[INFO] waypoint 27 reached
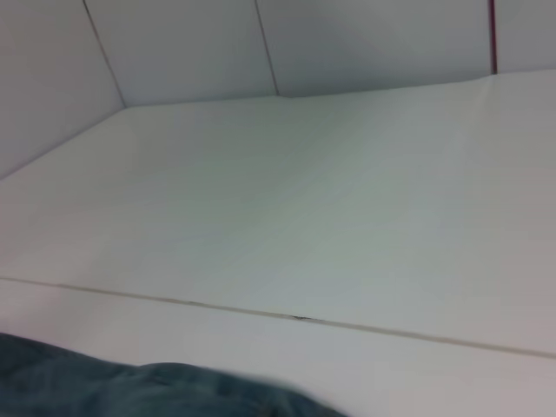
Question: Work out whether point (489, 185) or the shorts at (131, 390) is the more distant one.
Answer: point (489, 185)

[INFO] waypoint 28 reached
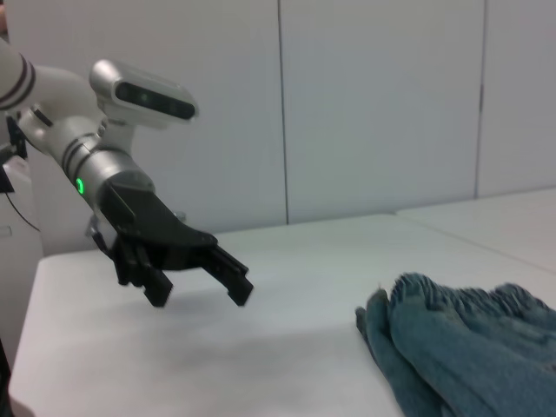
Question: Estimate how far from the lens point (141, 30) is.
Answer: 764 millimetres

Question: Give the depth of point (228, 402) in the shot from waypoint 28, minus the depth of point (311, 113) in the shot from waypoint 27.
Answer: -518 millimetres

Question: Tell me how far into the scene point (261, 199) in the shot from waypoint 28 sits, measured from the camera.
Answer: 888 millimetres

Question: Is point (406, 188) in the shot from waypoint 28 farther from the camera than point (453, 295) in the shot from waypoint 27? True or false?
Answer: true

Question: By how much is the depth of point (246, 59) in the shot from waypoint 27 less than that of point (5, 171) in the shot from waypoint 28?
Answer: 522 millimetres

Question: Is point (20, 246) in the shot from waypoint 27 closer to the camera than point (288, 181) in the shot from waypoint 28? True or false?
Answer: true

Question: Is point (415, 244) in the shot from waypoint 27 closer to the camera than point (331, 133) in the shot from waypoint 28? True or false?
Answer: true

